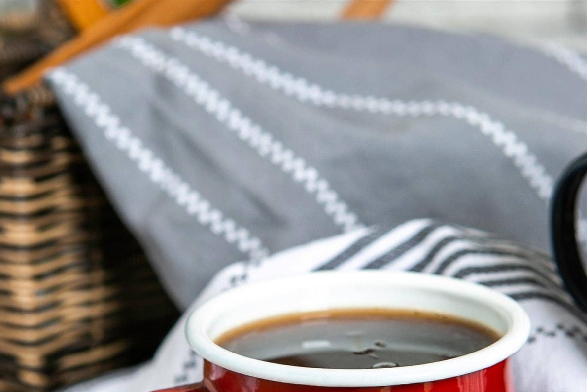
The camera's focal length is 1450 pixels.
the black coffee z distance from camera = 40.0 cm
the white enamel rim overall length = 9.6 cm
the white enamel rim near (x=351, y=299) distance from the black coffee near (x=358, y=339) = 2.4 cm
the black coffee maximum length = 7.8 cm
